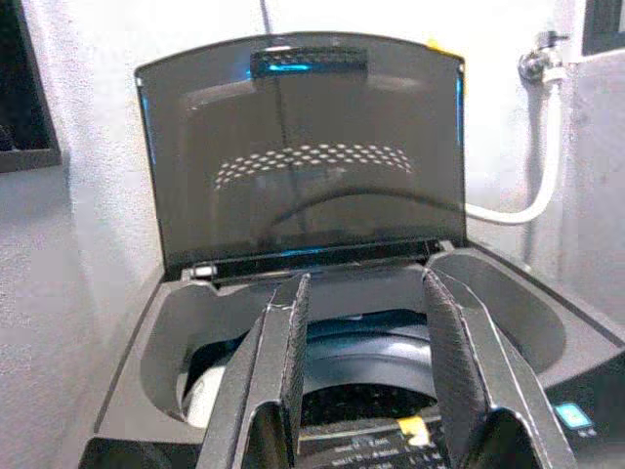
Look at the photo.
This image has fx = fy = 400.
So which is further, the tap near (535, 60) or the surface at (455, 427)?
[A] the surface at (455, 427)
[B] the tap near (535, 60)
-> [B]
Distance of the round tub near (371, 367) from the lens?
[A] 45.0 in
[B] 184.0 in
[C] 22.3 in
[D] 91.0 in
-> [C]
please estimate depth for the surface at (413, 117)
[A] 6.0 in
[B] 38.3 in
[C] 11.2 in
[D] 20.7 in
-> [D]
